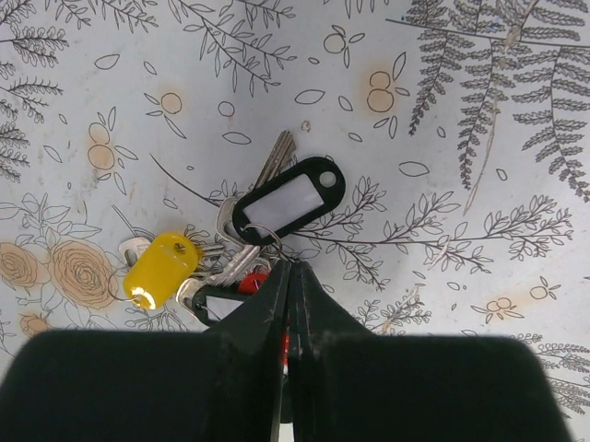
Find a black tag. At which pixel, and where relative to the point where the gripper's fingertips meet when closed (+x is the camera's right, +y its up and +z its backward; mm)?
(288, 198), offset (0, 29, 11)

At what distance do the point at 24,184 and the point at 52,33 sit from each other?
0.229ft

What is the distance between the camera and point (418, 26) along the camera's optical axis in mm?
112

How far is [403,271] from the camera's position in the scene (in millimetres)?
143

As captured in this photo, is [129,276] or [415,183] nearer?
[415,183]

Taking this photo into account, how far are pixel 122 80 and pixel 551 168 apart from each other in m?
0.159

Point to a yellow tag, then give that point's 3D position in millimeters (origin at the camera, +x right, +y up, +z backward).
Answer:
(159,270), at (-62, -20, -160)

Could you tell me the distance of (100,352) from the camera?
32mm

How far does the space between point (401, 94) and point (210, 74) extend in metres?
0.068

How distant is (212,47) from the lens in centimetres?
12.7

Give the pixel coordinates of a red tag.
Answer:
(254, 280)

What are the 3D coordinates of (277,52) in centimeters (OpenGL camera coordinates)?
(-0.7, 6.0, -12.3)

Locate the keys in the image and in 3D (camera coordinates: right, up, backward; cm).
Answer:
[235, 262], at (-2.7, -1.6, -15.7)

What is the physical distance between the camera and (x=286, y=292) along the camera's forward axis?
10.7 cm

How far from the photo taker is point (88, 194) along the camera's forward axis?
160 mm

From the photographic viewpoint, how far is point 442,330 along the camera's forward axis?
149 millimetres

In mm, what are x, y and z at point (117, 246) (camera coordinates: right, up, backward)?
(-84, -10, -167)

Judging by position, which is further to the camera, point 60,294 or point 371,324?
point 60,294

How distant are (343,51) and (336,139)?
29 mm

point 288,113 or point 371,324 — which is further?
point 371,324

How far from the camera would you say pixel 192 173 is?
0.478 feet
